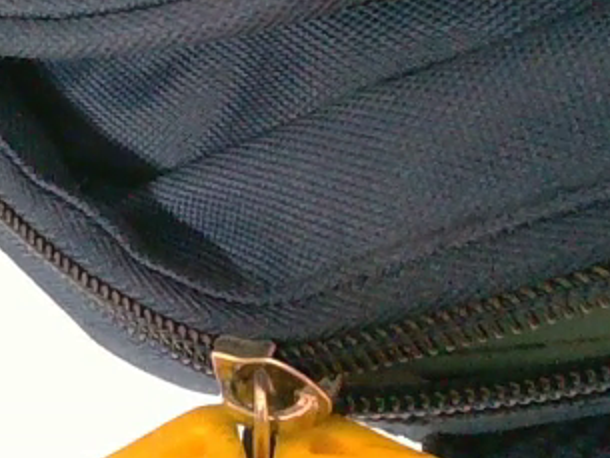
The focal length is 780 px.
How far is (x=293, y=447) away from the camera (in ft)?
0.271

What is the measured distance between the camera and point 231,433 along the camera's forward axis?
0.086 metres

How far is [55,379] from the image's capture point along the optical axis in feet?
0.634

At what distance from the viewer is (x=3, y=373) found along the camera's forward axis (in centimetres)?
19.5

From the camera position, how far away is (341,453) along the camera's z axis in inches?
3.20
